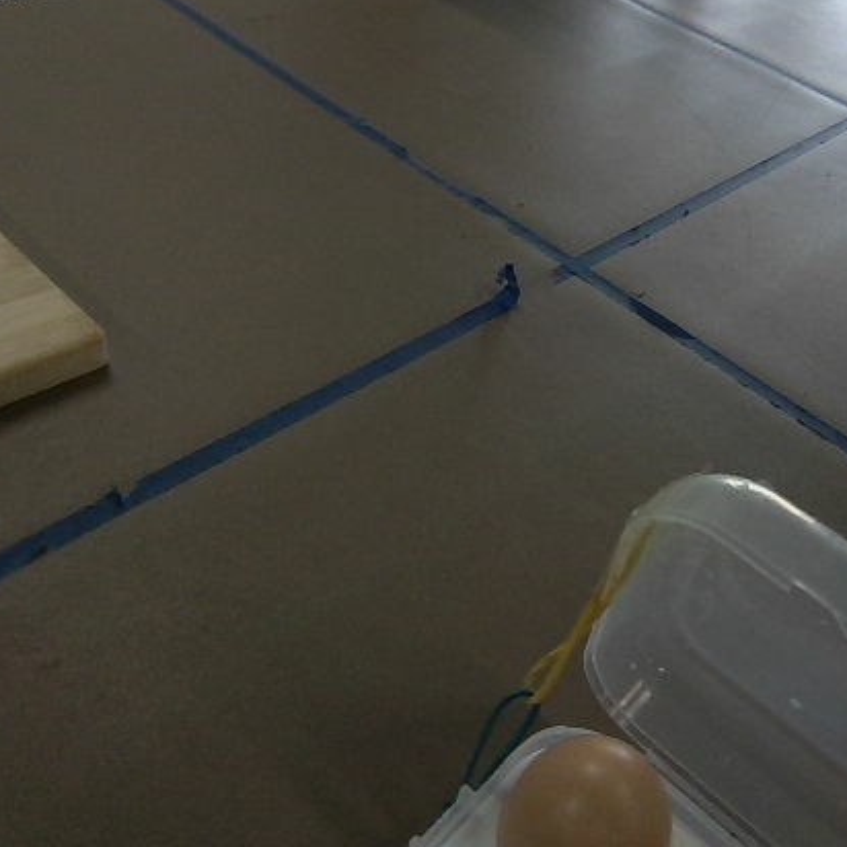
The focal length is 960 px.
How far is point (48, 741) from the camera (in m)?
0.270
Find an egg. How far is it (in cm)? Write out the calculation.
Pixel: (588, 794)
Endpoints: (510, 790), (667, 790)
Size in the image = 667 - 510 = 157 px
Actual size ≈ 3.9 cm
Distance from the camera = focal length * actual size / size in the image = 960 * 3.9 / 157 = 23.8 cm
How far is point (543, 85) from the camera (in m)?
0.693
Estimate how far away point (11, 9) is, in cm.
60.2
